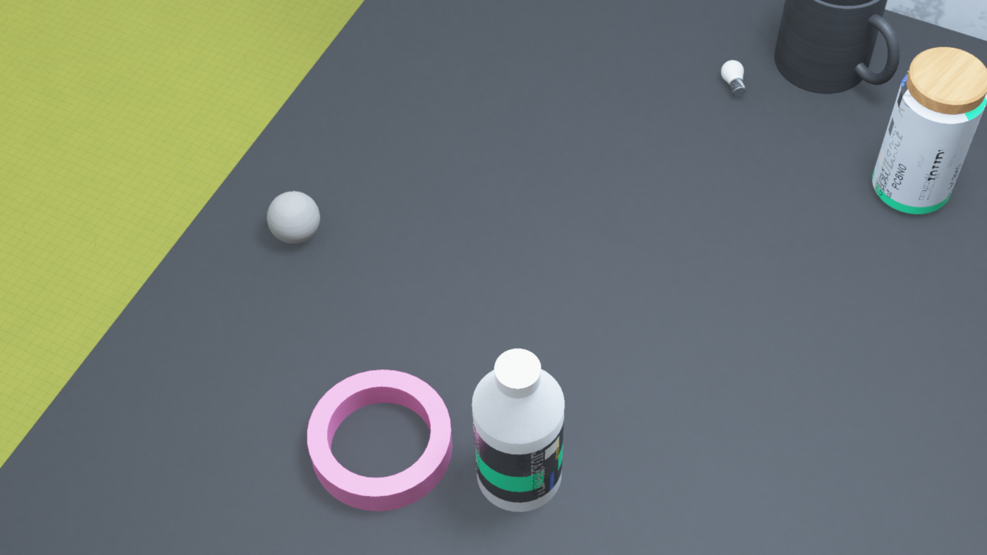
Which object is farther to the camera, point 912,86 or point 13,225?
point 13,225

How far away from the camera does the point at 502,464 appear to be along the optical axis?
956 millimetres

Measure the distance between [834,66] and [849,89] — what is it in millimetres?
39

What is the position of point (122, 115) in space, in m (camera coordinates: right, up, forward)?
(-0.571, 0.250, 2.162)

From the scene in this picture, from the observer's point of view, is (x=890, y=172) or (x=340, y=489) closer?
(x=340, y=489)

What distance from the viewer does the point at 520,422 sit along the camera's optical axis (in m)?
0.92

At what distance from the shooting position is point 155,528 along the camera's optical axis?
3.312ft

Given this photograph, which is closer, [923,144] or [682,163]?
[923,144]

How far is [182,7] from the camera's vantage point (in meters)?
2.30

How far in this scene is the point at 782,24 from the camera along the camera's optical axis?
1224mm

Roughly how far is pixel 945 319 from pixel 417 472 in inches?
16.99

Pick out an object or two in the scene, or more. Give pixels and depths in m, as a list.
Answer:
- jar (930, 129): 1.070 m

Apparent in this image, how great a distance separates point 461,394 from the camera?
1068 millimetres

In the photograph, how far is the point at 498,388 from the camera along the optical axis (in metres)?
0.92

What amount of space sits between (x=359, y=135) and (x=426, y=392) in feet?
0.93

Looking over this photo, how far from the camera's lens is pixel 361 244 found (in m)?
1.15

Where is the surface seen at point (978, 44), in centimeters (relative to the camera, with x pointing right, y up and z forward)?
(43.8, 21.1, 126.8)

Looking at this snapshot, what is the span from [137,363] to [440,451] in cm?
25.7
